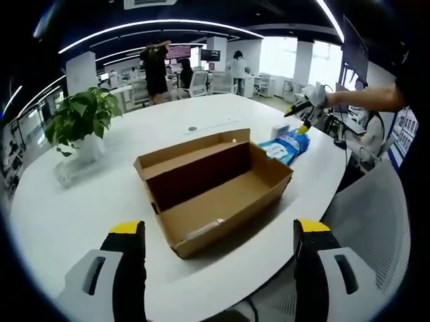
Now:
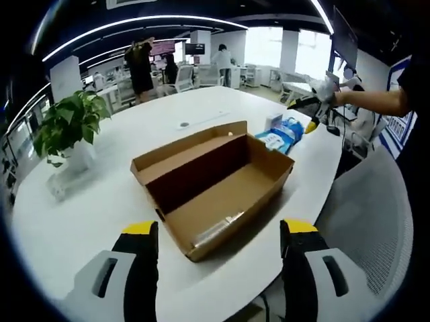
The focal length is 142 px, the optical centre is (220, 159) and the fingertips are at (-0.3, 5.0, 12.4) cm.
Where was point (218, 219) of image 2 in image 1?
[211, 220]
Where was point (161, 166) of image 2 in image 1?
[164, 164]
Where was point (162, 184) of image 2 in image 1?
[163, 181]
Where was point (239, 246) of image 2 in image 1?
[231, 248]
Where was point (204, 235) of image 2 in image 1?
[194, 234]
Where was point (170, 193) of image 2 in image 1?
[170, 191]
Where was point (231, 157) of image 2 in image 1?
[232, 163]
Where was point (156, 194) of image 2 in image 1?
[155, 190]
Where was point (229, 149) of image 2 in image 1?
[230, 155]
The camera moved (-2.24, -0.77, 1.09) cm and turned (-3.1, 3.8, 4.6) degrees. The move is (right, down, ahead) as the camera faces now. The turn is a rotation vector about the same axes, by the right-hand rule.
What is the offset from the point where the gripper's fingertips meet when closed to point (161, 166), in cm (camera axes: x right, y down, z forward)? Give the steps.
Same point in image 1: (164, 164)
Lens distortion: small
With the camera's turn undone = (164, 164) rotated by (3.1, -3.8, -4.6) degrees = (153, 161)
Shift in x = 153 - 161 = -8 px, too small to triangulate
Depth ~ 33.1 cm
Right of the camera ~ -14.6 cm
Down from the camera ~ 1.6 cm
Offset = (right, down, depth) - fingertips = (-14.6, 1.6, 33.1) - (-0.3, 5.0, 12.4) = (-14.3, -3.4, 20.7) cm
Would the fingertips close on that exact spot? no
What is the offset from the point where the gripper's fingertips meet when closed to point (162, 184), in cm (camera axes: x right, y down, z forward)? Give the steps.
Same point in image 1: (163, 181)
Lens distortion: small
With the camera's turn undone = (163, 181) rotated by (3.1, -3.8, -4.6) degrees = (154, 179)
Shift in x = 154 - 162 = -8 px, too small to triangulate
Depth ~ 26.3 cm
Right of the camera ~ -11.4 cm
Down from the camera ~ 4.9 cm
Offset = (right, down, depth) - fingertips = (-11.4, 4.9, 26.3) - (-0.3, 5.0, 12.4) = (-11.1, -0.1, 13.9) cm
Would the fingertips close on that exact spot? no
